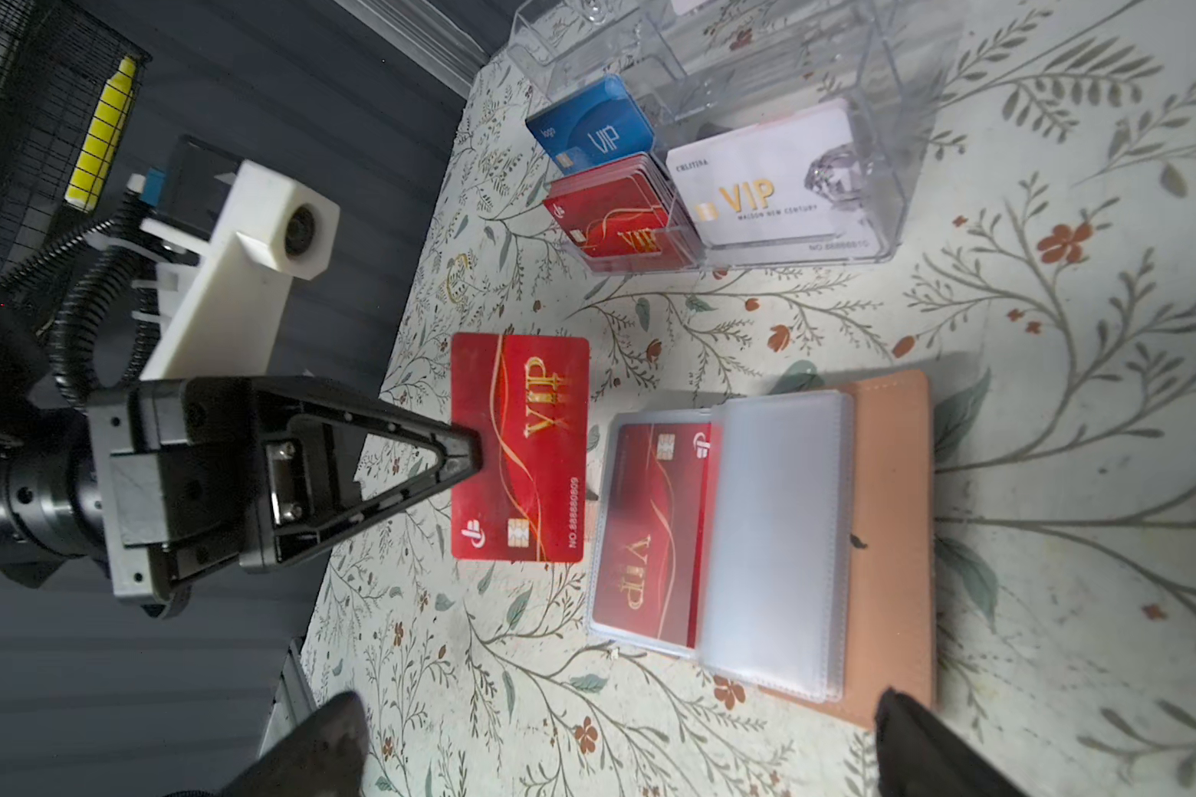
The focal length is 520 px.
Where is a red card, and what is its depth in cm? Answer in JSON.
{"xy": [520, 379], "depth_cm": 20.0}
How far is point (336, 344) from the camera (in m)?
0.637
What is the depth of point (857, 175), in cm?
18.2
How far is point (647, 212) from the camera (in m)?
0.260
